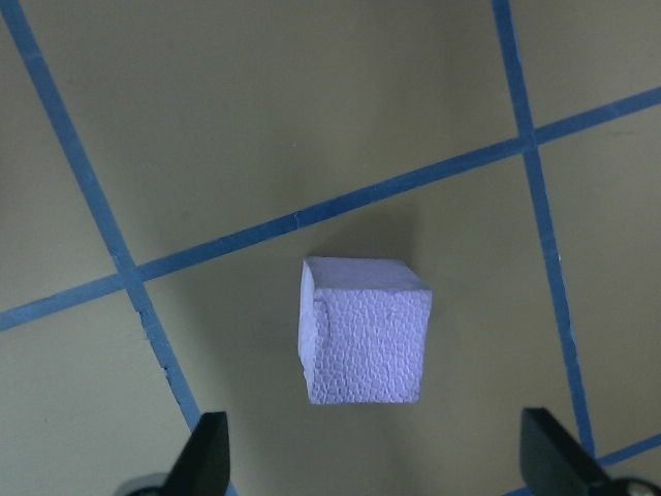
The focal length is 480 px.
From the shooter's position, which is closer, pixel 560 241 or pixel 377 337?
pixel 377 337

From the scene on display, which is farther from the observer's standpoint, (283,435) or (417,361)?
(283,435)

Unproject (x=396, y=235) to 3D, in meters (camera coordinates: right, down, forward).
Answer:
(0.035, -0.006, 0.281)

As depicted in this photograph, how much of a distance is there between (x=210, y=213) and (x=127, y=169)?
0.048m

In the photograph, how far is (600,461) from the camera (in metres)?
0.341

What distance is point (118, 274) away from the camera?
265mm

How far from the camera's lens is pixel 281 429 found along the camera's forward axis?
0.300 m

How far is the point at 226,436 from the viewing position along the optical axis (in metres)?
0.144

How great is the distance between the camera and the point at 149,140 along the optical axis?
25.1 centimetres

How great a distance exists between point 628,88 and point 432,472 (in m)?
0.272

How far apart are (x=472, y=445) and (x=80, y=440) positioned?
249 millimetres

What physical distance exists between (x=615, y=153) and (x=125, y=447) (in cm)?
34.6

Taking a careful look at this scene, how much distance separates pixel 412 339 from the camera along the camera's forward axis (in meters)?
0.227

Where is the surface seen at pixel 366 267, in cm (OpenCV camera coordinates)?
(1.6, 1.2, 25.9)

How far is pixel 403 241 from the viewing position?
282mm

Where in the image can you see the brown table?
(311, 124)

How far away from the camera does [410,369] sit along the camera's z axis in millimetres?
230

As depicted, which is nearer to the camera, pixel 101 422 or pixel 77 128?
pixel 77 128

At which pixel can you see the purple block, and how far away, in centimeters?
[364, 331], 22.4 centimeters
